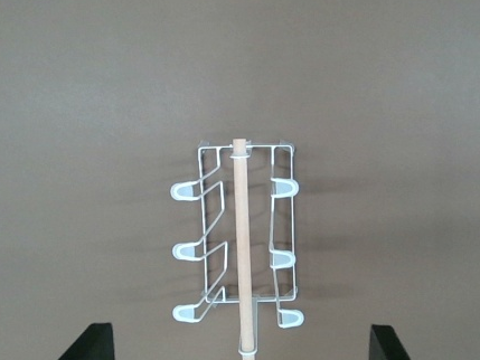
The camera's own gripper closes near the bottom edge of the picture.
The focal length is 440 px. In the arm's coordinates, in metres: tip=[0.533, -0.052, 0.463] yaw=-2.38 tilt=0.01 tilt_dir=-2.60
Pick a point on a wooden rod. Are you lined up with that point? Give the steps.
Wooden rod: pixel (238, 143)
Where the gripper would land: (259, 201)
Error right in the image ≈ -0.016 m
Error up in the image ≈ 0.082 m
Image right, in the arm's axes = (cos(yaw), sin(yaw)) = (cos(-2.38), sin(-2.38)) = (-0.724, -0.690)
Image up, in the arm's axes = (-sin(yaw), cos(yaw)) = (0.690, -0.724)
Move = error right × image right + error up × image up = -0.016 × (-0.724, -0.690) + 0.082 × (0.690, -0.724) = (0.068, -0.048) m
Goal = tip + move = (0.533, -0.052) + (0.068, -0.048) = (0.601, -0.100) m
Distance to move = √(0.068² + (-0.048)²) = 0.083 m
Lined up (within 0.02 m)? 0.083 ≥ 0.02, so no
